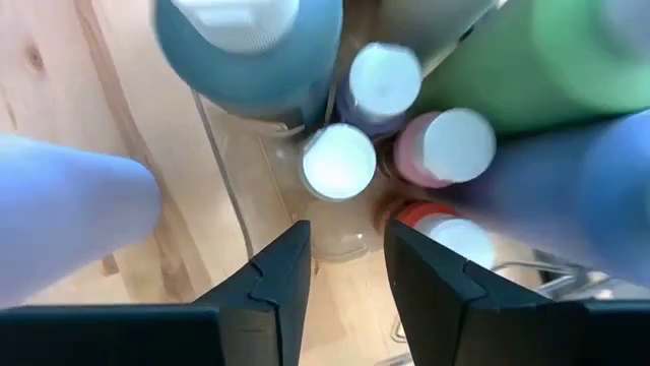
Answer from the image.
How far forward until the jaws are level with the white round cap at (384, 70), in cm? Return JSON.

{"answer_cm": 3.4}

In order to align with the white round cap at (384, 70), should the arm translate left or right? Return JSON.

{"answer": "right"}

